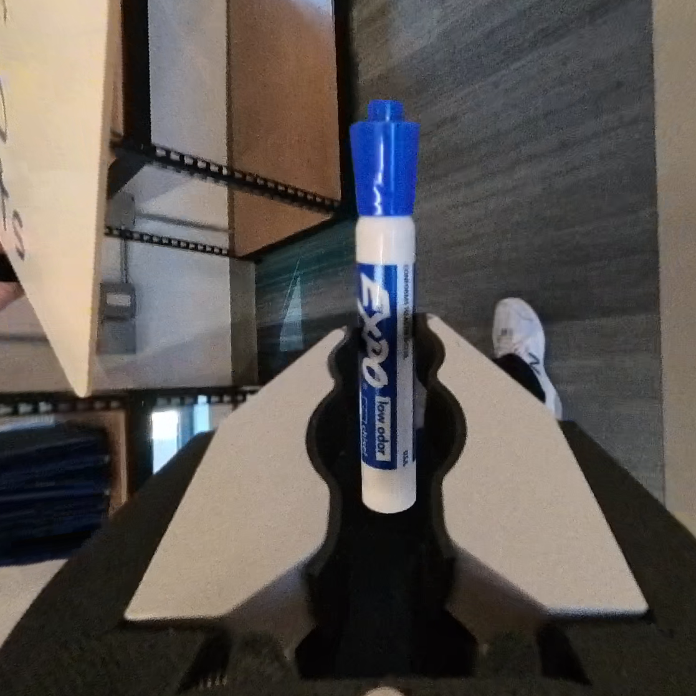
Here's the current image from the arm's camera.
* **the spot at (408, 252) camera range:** 140 mm.
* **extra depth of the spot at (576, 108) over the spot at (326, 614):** 941 mm.
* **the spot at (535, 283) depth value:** 1078 mm.
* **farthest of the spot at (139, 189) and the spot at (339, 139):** The spot at (139, 189).
